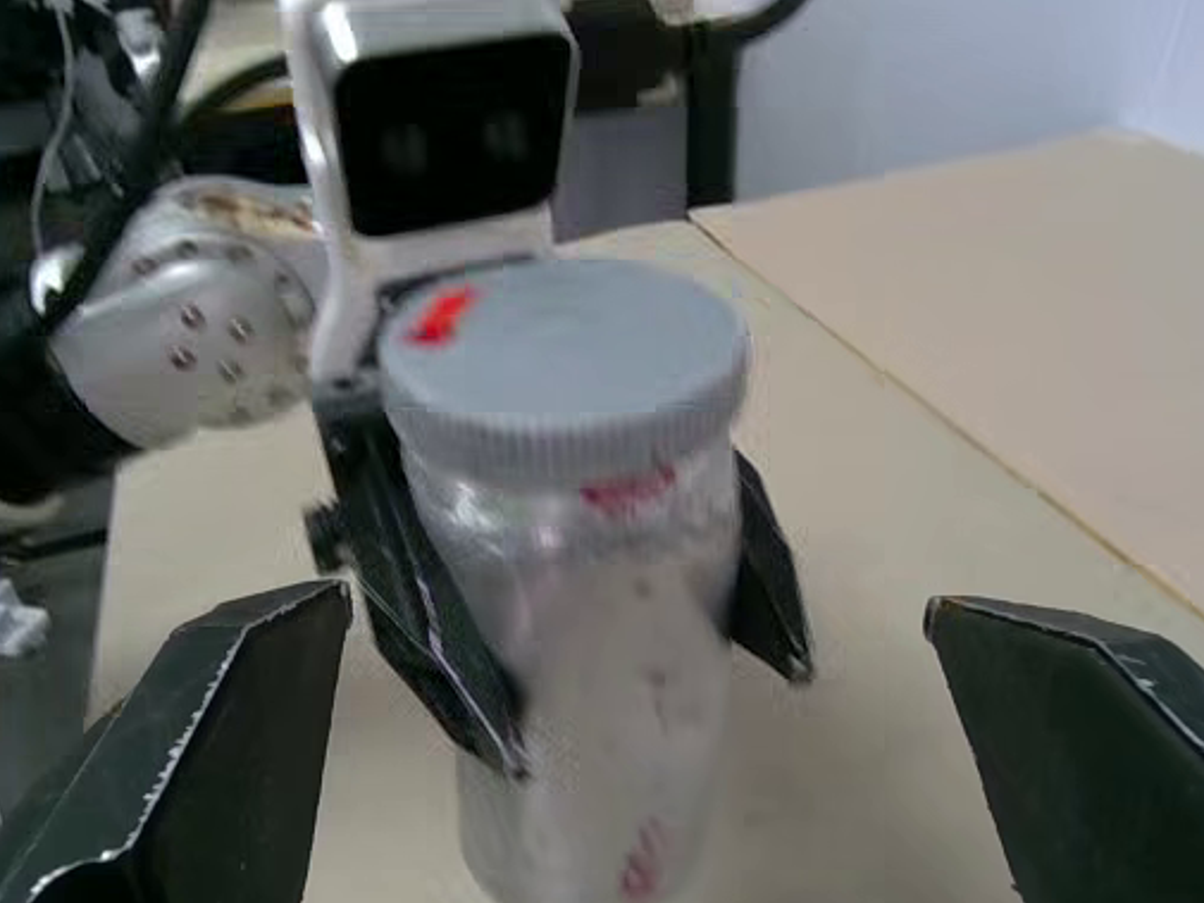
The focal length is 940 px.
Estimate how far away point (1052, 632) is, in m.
0.082
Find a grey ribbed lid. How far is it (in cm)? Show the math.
Position in the image: (535, 372)
Edge pixels: (382, 372), (745, 372)
Size in the image = 745 - 382 = 363 px
Physical size ~ 4.8 cm
Depth = focal length * physical size / size in the image = 940 * 4.8 / 363 = 12.4 cm
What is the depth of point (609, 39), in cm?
16.8
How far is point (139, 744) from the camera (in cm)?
6.4
